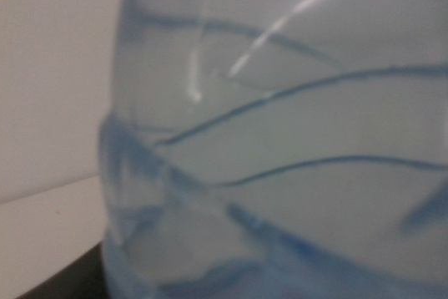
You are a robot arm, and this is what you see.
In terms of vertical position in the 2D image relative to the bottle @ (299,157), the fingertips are further down.
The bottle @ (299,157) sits 14 centimeters from the gripper's fingertips.
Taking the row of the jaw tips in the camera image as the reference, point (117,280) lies below it.
